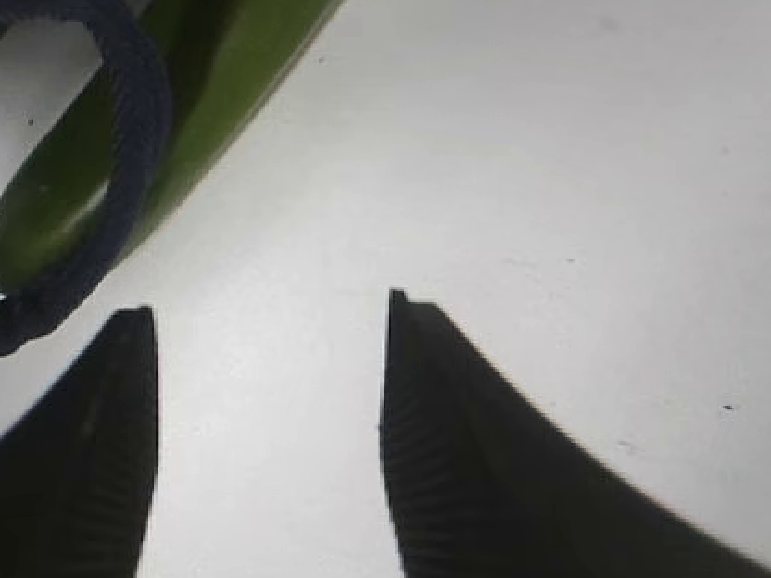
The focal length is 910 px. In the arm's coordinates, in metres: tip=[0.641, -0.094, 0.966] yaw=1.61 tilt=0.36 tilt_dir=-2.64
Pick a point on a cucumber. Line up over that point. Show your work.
Cucumber: at (236, 10)
Where the gripper would land: (347, 204)
Gap right in the picture ≈ -0.027 m
Gap up in the picture ≈ 0.057 m
Picture right, in the arm's axes = (cos(yaw), sin(yaw)) = (cos(1.61), sin(1.61)) = (-0.039, 0.999)
Picture up, in the arm's axes = (-sin(yaw), cos(yaw)) = (-0.999, -0.039)
Move = gap right × picture right + gap up × picture up = -0.027 × (-0.039, 0.999) + 0.057 × (-0.999, -0.039) = (-0.056, -0.029) m
Goal = tip + move = (0.641, -0.094) + (-0.056, -0.029) = (0.585, -0.123) m
Length of the move = √((-0.056)² + (-0.029)²) = 0.063 m
Lined up before the move (within 0.02 m)? 0.063 ≥ 0.02, so no
